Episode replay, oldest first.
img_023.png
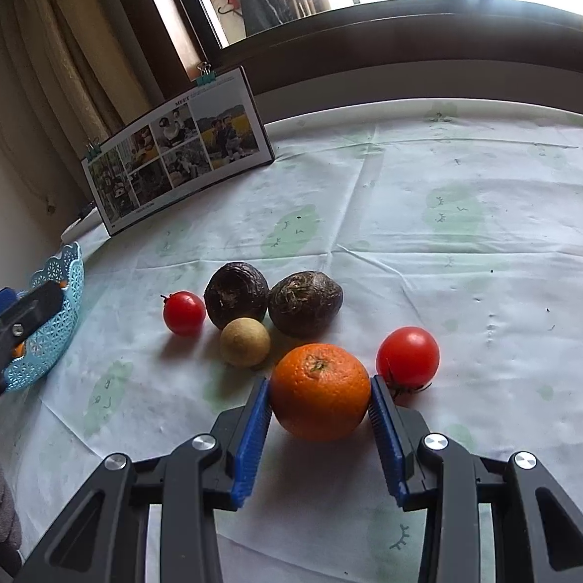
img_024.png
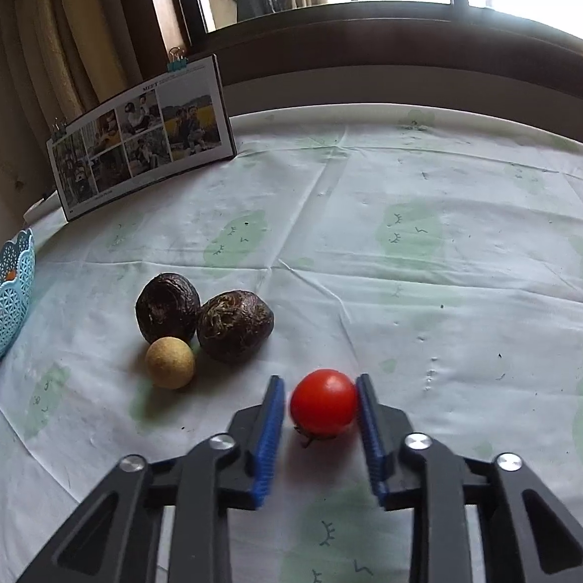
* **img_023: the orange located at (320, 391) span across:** 3.7 centimetres
